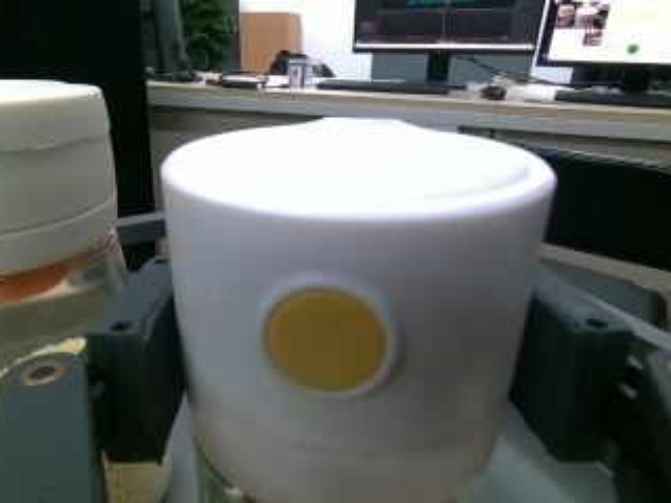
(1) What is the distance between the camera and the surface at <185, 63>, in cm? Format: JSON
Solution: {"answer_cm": 200.9}
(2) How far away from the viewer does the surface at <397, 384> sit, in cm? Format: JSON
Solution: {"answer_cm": 6.4}
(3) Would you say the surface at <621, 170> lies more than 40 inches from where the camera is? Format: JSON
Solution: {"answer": false}
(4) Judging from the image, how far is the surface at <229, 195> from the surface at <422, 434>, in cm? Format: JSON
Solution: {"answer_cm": 4.5}
